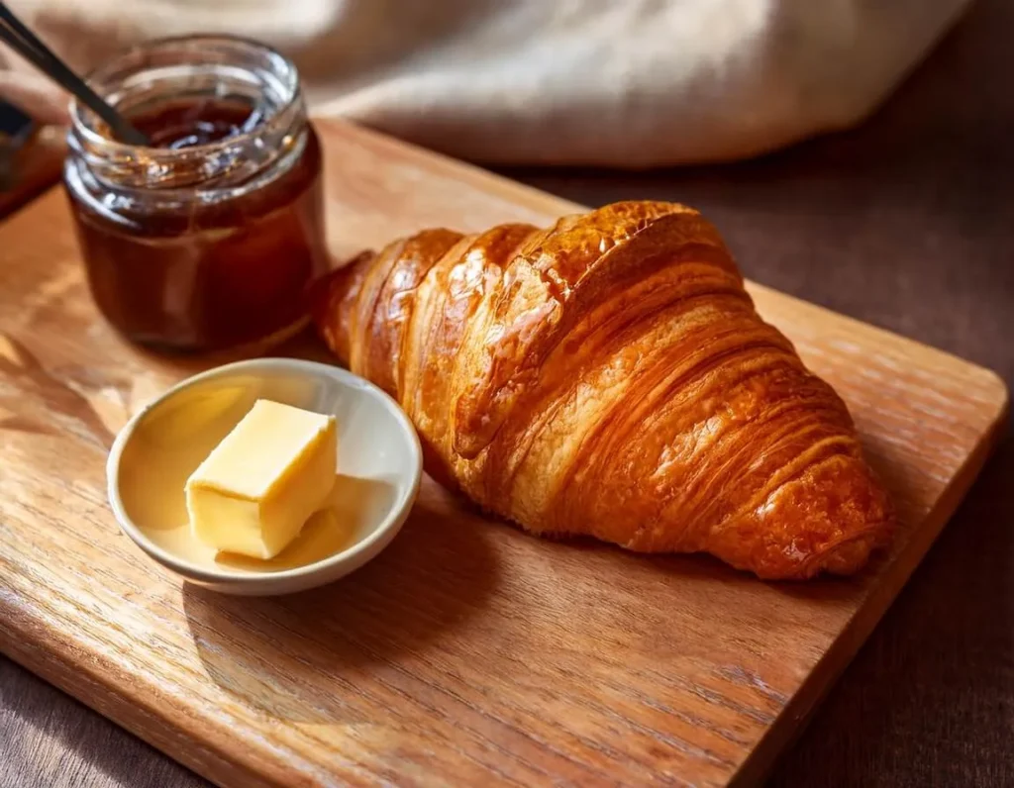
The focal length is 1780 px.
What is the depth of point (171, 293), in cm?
48.5
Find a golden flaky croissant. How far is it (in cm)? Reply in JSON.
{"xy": [614, 388], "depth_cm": 42.1}
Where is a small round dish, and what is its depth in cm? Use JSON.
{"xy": [200, 431], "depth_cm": 45.5}
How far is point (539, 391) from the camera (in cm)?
42.2
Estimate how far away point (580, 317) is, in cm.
42.2
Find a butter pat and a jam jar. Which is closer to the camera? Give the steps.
Butter pat: pixel (263, 481), depth ≈ 40.9 cm
Jam jar: pixel (198, 194), depth ≈ 46.8 cm
Comparison: 40.9 < 46.8
Answer: butter pat
